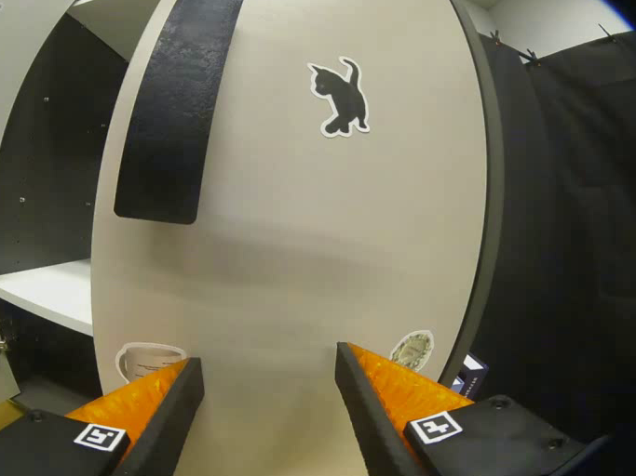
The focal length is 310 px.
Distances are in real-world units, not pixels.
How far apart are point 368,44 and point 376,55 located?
10mm

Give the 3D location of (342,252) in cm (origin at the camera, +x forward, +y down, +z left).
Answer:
(15.6, 0.9, -1.3)

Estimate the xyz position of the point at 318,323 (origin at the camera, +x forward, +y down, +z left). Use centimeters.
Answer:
(15.7, 5.3, -0.1)

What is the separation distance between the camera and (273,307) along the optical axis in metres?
0.148

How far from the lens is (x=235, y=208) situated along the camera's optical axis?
137 millimetres

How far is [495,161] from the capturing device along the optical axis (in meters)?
0.185

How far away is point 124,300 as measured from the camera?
4.86 inches

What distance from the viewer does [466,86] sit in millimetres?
177

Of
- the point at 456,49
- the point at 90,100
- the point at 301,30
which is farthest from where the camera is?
the point at 90,100

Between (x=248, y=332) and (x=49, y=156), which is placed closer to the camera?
(x=248, y=332)

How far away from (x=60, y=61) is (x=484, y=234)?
1.777 feet

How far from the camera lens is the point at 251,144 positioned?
0.136 m

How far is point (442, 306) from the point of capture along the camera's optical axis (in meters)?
0.185

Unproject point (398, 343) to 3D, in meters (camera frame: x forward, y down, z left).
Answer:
(0.177, 0.076, -0.054)

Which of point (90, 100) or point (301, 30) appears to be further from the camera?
point (90, 100)

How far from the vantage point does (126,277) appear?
12.3 cm

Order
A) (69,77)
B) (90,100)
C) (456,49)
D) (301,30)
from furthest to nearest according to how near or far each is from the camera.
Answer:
(90,100)
(69,77)
(456,49)
(301,30)

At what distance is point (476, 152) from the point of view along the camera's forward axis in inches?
7.16

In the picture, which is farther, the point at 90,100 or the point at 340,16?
the point at 90,100

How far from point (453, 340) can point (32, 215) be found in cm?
50.0

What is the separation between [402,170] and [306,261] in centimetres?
8.0

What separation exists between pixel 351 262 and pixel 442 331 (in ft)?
0.323

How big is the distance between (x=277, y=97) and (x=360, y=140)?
5.1 cm
